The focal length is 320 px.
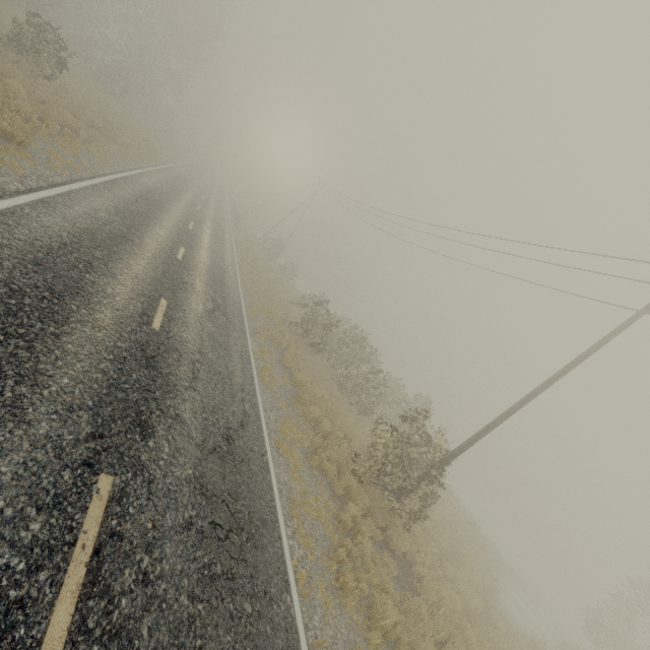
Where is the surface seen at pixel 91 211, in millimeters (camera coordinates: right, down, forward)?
(-6897, -3351, 9617)

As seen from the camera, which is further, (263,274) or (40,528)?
(263,274)

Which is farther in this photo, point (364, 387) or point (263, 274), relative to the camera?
point (263, 274)

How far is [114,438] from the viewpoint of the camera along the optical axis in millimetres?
4715

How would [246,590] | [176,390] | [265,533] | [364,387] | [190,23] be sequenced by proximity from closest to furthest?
[246,590] < [265,533] < [176,390] < [364,387] < [190,23]

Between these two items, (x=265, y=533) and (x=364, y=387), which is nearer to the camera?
(x=265, y=533)

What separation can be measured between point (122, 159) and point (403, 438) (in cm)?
1968

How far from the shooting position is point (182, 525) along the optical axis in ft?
15.1

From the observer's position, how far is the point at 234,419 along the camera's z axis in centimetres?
773

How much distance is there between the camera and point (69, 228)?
7973mm

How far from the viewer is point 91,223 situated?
9.04 meters

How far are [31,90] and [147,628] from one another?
1910 cm

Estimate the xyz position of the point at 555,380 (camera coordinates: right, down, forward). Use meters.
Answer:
(7.77, 1.87, 10.98)

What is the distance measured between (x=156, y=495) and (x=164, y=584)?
3.66ft

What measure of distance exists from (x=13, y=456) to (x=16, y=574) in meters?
1.21

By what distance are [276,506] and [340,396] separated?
11.8 meters

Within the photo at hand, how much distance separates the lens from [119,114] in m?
26.0

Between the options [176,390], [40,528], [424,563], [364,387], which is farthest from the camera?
[364,387]

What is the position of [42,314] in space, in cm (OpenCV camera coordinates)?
(-463, -17, 532)
